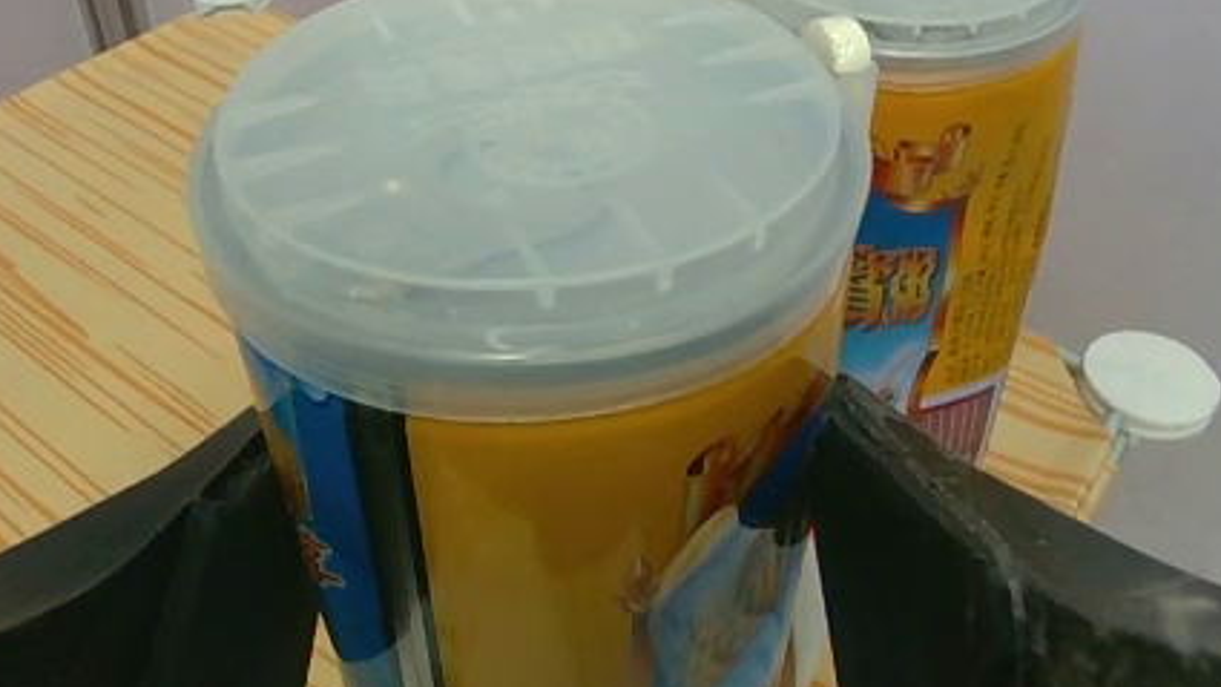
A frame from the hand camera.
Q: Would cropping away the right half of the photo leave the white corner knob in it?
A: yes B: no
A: B
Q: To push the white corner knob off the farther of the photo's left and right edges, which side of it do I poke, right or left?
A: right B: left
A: A
